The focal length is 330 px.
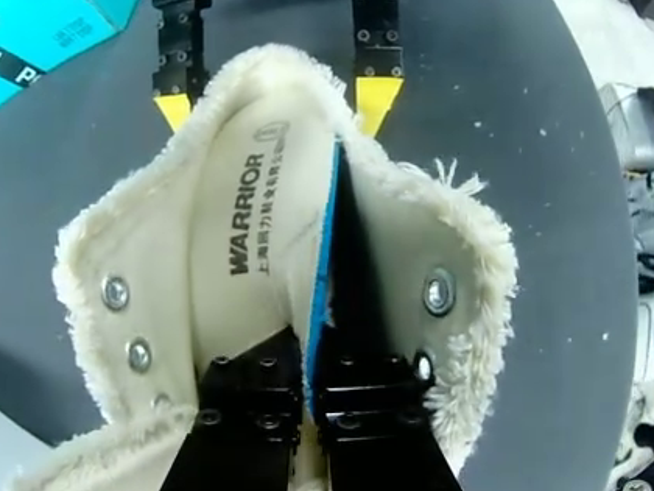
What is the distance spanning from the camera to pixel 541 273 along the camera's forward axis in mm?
153

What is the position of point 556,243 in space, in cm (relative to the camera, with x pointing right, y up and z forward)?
(13.0, -0.3, 15.4)

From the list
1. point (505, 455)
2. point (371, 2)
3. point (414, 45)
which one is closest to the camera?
point (371, 2)

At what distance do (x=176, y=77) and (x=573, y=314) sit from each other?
0.25m

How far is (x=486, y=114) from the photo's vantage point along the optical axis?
16.5 centimetres

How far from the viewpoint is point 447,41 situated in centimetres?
17.2

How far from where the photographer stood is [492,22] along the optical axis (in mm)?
172

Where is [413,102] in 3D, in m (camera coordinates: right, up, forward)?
(0.050, 0.080, 0.170)

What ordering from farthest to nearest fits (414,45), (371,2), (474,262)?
(414,45)
(371,2)
(474,262)

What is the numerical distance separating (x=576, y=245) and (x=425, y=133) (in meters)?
0.11

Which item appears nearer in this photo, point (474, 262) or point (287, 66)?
point (474, 262)

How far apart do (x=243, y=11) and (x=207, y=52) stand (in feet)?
0.14

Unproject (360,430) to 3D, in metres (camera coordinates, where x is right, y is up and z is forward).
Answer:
(0.008, -0.042, 0.066)

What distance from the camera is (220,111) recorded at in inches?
5.43

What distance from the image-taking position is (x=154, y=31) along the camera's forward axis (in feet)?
0.65

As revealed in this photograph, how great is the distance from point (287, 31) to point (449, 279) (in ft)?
0.64

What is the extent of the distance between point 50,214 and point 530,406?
1.150ft

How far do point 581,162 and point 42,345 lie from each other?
1.326 ft

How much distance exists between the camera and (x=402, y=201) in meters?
0.08

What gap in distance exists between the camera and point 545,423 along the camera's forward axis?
14.2 cm

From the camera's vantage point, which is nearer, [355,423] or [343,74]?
[355,423]

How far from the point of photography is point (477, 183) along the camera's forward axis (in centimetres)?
15.8

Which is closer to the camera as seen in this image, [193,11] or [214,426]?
[214,426]
